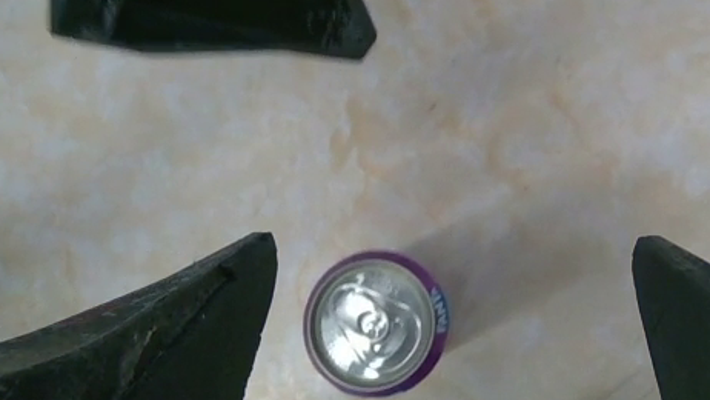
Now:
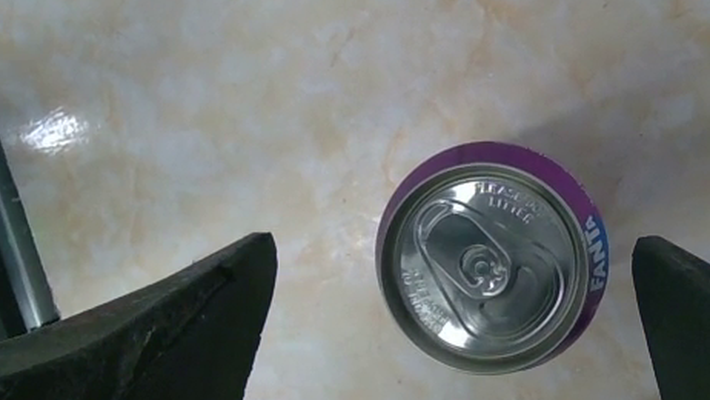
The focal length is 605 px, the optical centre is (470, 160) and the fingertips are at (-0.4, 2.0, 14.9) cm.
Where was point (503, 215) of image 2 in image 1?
[382, 290]
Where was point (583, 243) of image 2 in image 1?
[429, 304]
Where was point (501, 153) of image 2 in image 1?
[381, 255]
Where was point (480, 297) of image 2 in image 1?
[370, 342]
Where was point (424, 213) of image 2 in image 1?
[335, 295]
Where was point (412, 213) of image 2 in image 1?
[327, 295]
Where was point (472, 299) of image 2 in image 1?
[366, 343]
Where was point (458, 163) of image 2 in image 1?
[353, 262]
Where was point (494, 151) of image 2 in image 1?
[375, 255]
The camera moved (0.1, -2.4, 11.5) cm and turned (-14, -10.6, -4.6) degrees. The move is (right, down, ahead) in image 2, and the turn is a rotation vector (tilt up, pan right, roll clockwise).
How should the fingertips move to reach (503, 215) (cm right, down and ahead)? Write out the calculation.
Match in image 1: (382, 290)
Lens distortion: small
Without the rotation = (382, 290) rotated by (14, 10.6, 4.6) degrees = (492, 137)
Parallax in y = 137 - 215 = -78 px
Pixels from centre = 137 - 160 = -23 px
Depth = (focal length × move down - pixels from centre × move ahead) / parallax = (605 × (-2.4) - (-23) × 11.5) / (-78) = (-1452 - (-264.5)) / (-78) = -1187.5 / (-78) = 15.2 cm
Right of the camera = (x - centre x) × depth / focal length = (503 - 470) × 15.2 / 605 = 0.8 cm
Down from the camera = (y - centre y) × depth / focal length = (215 - 160) × 15.2 / 605 = 1.4 cm
Offset = (right, down, depth) - fingertips = (0.8, 1.4, 15.2) - (-0.4, 2.0, 14.9) = (1.2, -0.6, 0.3) cm
Would the fingertips close on that exact spot? maybe
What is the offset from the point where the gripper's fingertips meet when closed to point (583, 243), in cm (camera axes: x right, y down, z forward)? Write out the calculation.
Match in image 1: (429, 304)
Lens distortion: small
Without the rotation = (429, 304) rotated by (14, 10.6, 4.6) degrees = (536, 154)
Parallax in y = 154 - 243 = -89 px
Pixels from centre = 154 - 160 = -6 px
Depth = (focal length × move down - pixels from centre × move ahead) / parallax = (605 × (-2.4) - (-6) × 11.5) / (-89) = (-1452 - (-69)) / (-89) = -1383 / (-89) = 15.5 cm
Right of the camera = (x - centre x) × depth / focal length = (583 - 470) × 15.5 / 605 = 2.9 cm
Down from the camera = (y - centre y) × depth / focal length = (243 - 160) × 15.5 / 605 = 2.1 cm
Offset = (right, down, depth) - fingertips = (2.9, 2.1, 15.5) - (-0.4, 2.0, 14.9) = (3.3, 0.1, 0.6) cm
Would the fingertips close on that exact spot? maybe
